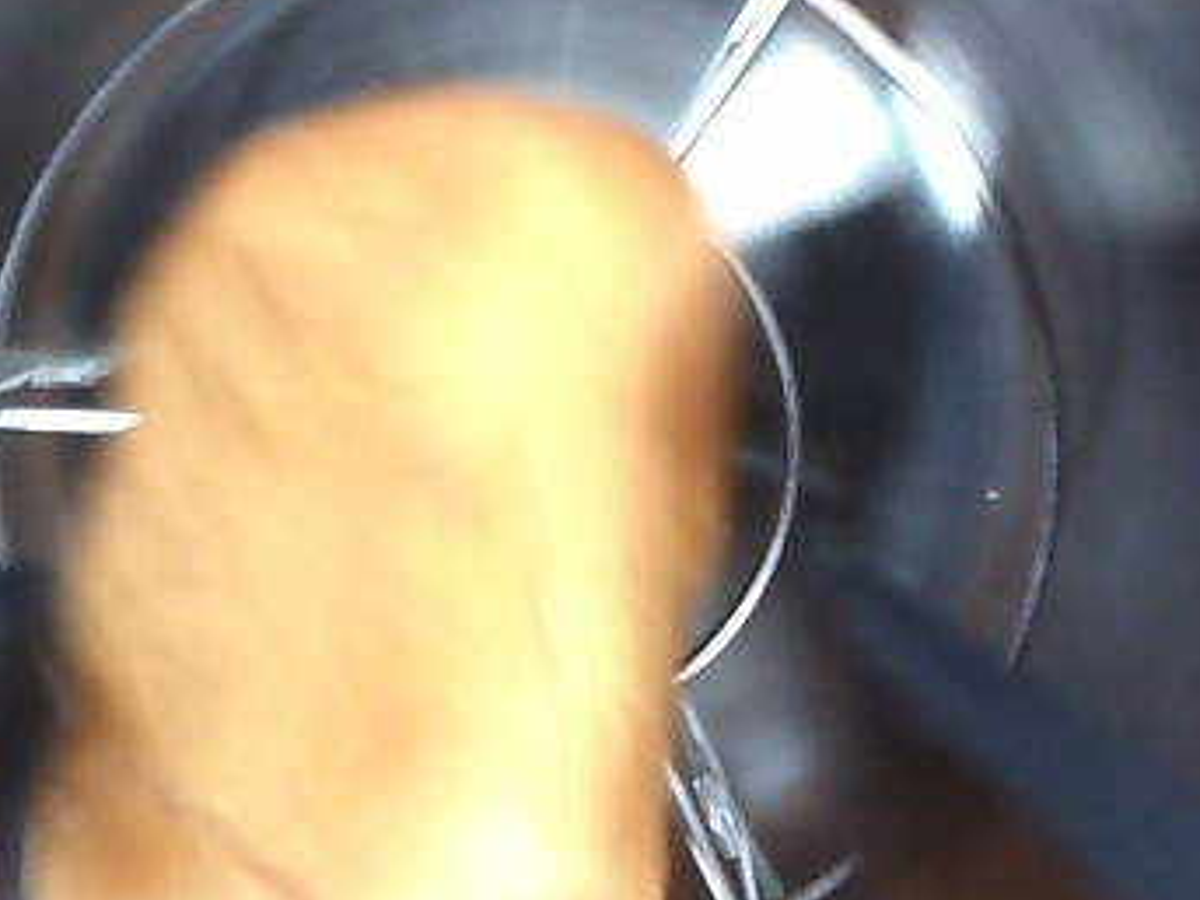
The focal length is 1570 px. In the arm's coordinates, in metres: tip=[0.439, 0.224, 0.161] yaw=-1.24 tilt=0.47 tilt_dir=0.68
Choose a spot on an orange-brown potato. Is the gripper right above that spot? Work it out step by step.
Orange-brown potato: pixel (390, 555)
Spot straight below the gripper: (429, 608)
Error right in the image ≈ 0.000 m
Error up in the image ≈ 0.006 m
Image right, in the arm's axes = (cos(yaw), sin(yaw)) = (cos(-1.24), sin(-1.24)) = (0.325, -0.946)
Image up, in the arm's axes = (-sin(yaw), cos(yaw)) = (0.946, 0.325)
Move = error right · image right + error up · image up = 0.000 · (0.325, -0.946) + 0.006 · (0.946, 0.325) = (0.006, 0.002) m
New position = tip + move = (0.439, 0.224) + (0.006, 0.002) = (0.445, 0.226) m
Length of the move = √(0.006² + 0.002²) = 0.006 m
Lined up (within 0.02 m)? 0.006 < 0.02, so yes
